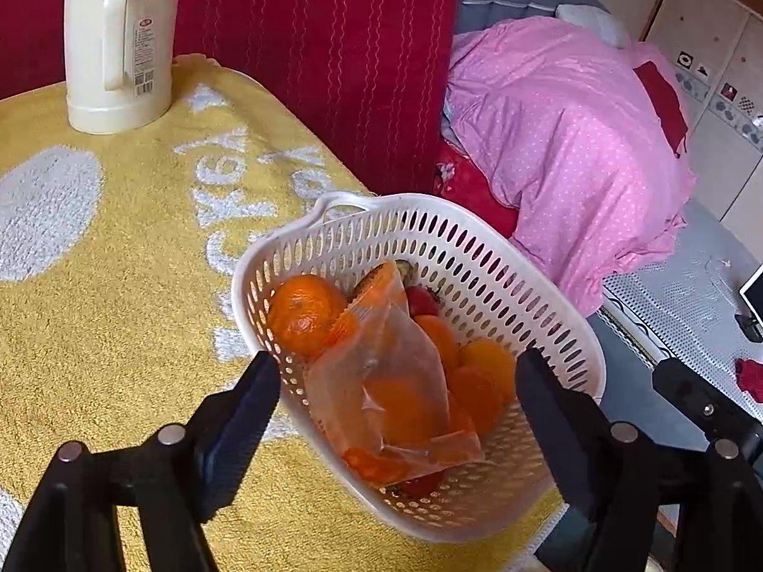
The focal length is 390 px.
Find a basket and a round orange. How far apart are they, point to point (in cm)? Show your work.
Basket: at (494, 295), depth ≈ 24.0 cm
Round orange: at (305, 307), depth ≈ 17.1 cm
Offset in the image plane ≈ 10.3 cm
Depth offset = 24.0 - 17.1 = 6.9 cm
Distance = √(offset in the image plane² + depth offset²) = √(10.3² + 6.9²) = 12.4 cm
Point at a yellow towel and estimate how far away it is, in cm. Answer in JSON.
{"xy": [80, 259], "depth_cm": 19.5}
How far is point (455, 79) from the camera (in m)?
1.202
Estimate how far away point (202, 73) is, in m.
0.400
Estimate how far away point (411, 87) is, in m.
0.997
